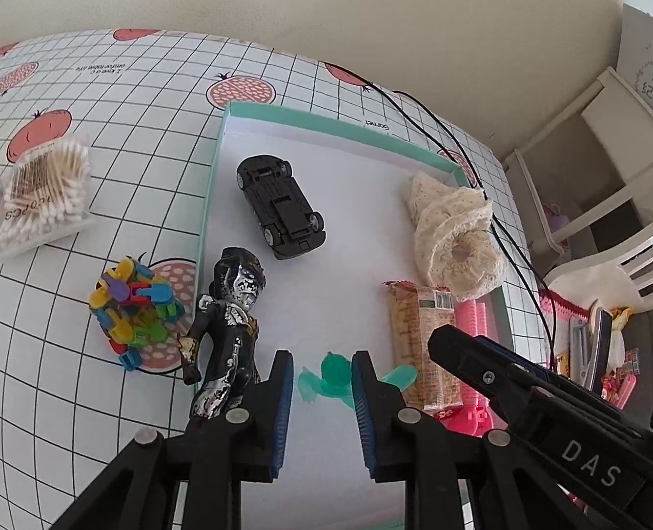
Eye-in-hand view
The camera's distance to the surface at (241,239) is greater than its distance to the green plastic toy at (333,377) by 50 mm.
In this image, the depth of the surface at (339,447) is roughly 153 mm.
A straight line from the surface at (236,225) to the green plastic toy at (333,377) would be 111 mm long.
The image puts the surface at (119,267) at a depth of 121 mm.
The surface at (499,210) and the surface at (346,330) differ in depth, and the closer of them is the surface at (346,330).
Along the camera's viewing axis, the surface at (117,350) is 122 mm out.
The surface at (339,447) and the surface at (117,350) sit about 136 mm from each other.
